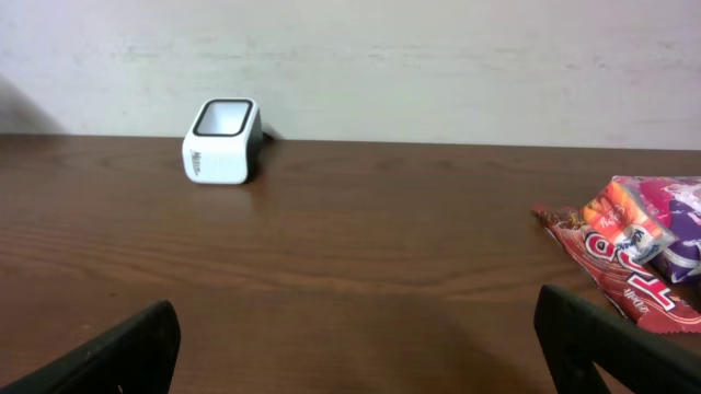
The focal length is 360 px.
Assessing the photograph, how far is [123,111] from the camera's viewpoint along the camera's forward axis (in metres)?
0.615

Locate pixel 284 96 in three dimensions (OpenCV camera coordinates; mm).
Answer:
(-102, -160, 574)

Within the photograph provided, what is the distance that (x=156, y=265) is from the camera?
0.354m

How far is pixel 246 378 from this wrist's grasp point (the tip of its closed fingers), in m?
0.200

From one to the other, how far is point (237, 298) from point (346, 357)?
114 millimetres

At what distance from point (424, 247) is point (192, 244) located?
24.9 centimetres

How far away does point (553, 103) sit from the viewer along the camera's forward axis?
0.538 m

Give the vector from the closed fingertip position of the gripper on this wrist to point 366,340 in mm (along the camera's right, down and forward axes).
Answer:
(15, 80, 186)

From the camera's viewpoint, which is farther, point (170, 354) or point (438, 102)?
point (438, 102)

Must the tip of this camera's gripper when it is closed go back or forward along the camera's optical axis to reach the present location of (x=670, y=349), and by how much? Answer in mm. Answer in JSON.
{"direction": "back", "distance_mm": 33}

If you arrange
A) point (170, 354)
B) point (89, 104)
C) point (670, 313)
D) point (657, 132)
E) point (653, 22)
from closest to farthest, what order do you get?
point (170, 354)
point (670, 313)
point (653, 22)
point (657, 132)
point (89, 104)

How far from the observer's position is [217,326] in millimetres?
293

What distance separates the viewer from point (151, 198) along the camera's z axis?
461 millimetres

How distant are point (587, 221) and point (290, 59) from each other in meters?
0.445

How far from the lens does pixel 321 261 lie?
36.0cm

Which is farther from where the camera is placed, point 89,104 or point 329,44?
point 89,104

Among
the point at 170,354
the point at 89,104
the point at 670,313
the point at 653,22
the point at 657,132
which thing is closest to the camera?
the point at 170,354

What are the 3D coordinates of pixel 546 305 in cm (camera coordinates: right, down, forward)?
(4.9, 2.7, 8.6)

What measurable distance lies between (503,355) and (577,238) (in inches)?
6.52

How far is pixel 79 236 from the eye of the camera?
0.394 m

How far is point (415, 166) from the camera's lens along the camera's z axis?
53.4 cm

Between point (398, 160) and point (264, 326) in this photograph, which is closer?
point (264, 326)

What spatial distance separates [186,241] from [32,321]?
5.47 inches

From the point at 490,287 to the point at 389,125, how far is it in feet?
1.080

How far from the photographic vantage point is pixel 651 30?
477 millimetres

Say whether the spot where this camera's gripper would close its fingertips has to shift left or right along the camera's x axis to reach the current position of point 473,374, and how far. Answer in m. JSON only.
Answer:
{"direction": "right", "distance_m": 0.092}

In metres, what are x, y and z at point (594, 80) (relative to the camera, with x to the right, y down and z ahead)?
(0.362, -0.169, 0.516)
